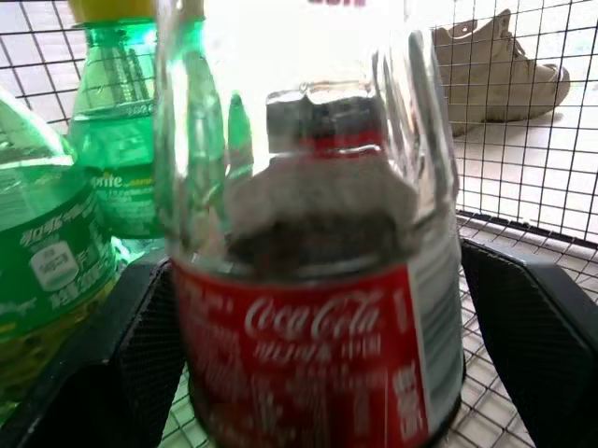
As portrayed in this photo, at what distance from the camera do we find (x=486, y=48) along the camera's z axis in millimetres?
382

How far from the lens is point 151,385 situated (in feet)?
0.21

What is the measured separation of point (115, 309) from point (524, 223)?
261 mm

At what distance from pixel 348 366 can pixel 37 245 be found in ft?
0.28

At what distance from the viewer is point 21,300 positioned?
0.09 metres

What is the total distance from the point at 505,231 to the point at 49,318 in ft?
0.83

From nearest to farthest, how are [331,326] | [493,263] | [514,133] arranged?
[331,326] → [493,263] → [514,133]

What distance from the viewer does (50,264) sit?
97mm

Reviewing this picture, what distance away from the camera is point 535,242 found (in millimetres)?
229

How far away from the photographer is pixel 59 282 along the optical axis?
0.325ft

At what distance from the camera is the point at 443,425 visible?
6.7 cm

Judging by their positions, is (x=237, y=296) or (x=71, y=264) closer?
(x=237, y=296)

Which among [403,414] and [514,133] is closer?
[403,414]

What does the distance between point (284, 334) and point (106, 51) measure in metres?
0.12

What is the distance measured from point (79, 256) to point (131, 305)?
2.04 inches

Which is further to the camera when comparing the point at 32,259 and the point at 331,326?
the point at 32,259

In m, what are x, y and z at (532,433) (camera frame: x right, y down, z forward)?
(0.043, 0.039, 0.068)

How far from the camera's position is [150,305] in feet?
0.21

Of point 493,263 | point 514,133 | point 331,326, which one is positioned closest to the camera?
point 331,326

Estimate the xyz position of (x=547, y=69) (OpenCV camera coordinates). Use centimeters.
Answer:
(28.3, -17.7, 41.8)

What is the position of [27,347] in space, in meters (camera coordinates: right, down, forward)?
(-0.074, 0.034, 0.098)

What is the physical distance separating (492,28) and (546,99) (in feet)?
0.43

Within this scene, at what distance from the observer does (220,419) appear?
64mm
